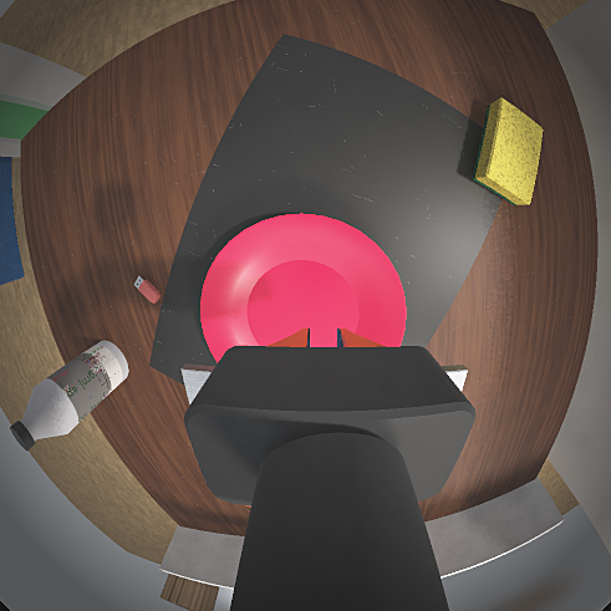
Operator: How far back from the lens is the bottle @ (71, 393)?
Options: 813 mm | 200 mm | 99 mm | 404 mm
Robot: 200 mm
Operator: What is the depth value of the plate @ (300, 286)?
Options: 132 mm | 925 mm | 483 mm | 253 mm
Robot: 253 mm
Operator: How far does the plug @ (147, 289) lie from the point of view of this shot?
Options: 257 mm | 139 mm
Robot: 257 mm
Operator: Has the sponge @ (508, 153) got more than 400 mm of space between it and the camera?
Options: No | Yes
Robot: No
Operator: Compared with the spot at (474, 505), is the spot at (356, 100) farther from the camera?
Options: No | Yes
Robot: No
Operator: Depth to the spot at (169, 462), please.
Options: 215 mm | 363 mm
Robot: 363 mm
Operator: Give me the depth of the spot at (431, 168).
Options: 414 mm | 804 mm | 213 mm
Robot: 213 mm
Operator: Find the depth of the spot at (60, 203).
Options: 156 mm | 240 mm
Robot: 240 mm
